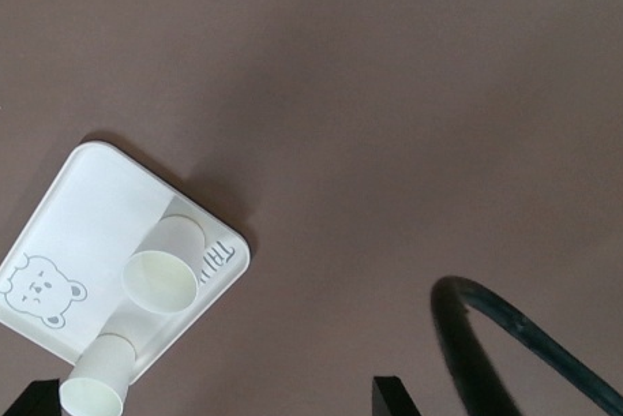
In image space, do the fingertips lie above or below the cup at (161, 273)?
below
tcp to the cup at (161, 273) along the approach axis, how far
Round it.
0.34 m
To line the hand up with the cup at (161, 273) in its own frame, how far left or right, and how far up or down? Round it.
left 0.07 m, then down 0.06 m
